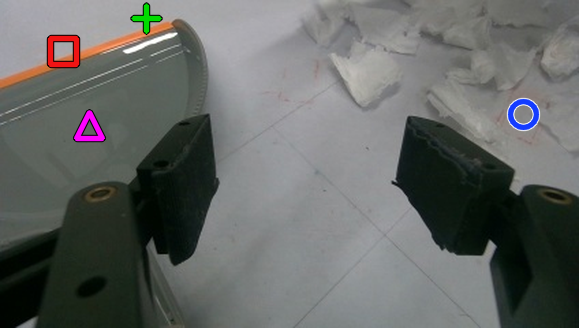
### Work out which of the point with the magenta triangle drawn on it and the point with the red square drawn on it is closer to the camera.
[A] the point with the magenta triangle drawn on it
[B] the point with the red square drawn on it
[A] the point with the magenta triangle drawn on it

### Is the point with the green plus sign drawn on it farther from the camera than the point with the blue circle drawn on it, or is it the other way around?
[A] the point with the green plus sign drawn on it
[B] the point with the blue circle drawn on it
[A] the point with the green plus sign drawn on it

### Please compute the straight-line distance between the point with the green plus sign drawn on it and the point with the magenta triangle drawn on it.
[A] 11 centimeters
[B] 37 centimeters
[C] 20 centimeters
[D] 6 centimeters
[A] 11 centimeters

